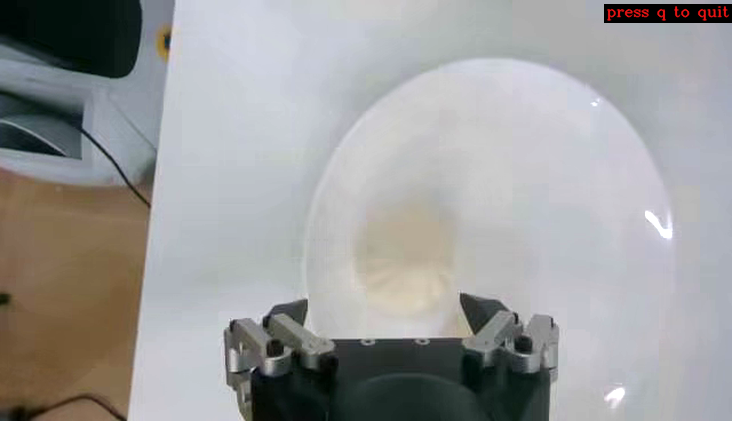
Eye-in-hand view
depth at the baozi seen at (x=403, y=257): 30.3 cm
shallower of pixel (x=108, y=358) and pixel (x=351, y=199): Pixel (x=351, y=199)
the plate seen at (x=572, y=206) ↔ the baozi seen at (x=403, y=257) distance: 15.6 cm
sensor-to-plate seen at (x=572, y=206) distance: 32.5 cm
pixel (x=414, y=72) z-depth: 30.7 cm
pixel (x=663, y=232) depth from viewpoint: 32.1 cm
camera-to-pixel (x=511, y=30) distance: 32.0 cm
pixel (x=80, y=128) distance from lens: 75.0 cm
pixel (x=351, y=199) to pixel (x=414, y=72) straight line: 11.7 cm
